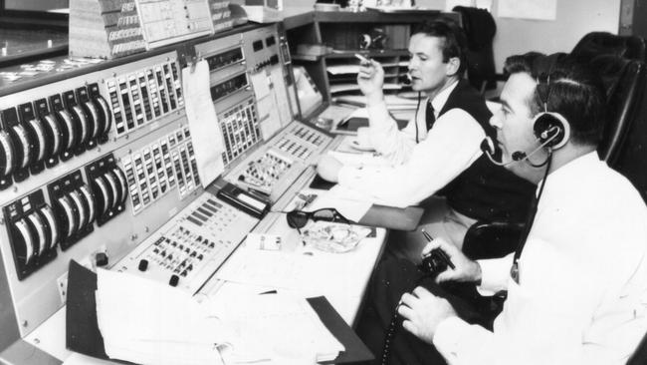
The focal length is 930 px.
What is the longest dimension of the ashtray located at (333,236)? Answer: Roughly 0.17 m.
0.78 m of clearance, enough for the man wearing headset located at (433,146)? Write 1 for yes and 0 for no. Answer: 1
How far is the man wearing headset located at (433,146) located from the ashtray located at (333,236)? Answer: Roughly 0.57 m.
How far is the ashtray located at (333,236) from where the picture was taken? Answer: Roughly 2.42 m.
